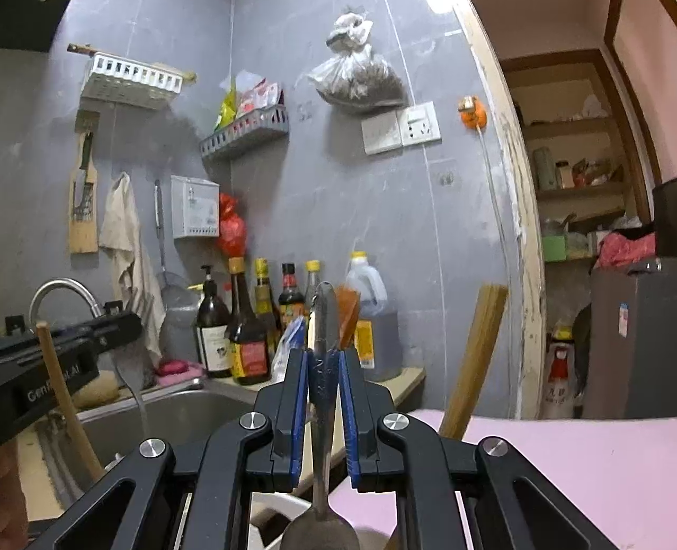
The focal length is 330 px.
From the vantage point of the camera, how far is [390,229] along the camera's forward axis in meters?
0.67

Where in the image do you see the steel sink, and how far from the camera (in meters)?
(173, 419), 0.573 meters

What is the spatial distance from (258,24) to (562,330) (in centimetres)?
194.1

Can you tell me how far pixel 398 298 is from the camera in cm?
67.4

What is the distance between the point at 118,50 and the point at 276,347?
2.979ft

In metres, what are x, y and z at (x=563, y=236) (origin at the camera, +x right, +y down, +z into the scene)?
(1.173, -0.196, 1.393)

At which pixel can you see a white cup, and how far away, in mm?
(276,520), 245 mm

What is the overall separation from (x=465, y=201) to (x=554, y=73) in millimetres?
1726

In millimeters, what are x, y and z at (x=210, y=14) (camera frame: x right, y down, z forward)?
(-444, -950, 829)

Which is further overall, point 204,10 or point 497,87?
point 204,10

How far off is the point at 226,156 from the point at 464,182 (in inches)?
25.68

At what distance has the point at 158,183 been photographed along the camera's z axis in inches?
28.08

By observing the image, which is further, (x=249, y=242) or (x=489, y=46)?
(x=249, y=242)

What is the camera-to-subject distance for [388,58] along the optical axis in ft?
2.06

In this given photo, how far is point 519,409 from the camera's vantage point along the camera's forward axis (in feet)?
1.81

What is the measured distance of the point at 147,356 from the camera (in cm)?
64.0

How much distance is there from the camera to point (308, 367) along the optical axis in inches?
4.34

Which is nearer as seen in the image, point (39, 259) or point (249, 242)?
point (39, 259)

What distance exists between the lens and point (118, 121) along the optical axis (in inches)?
23.80
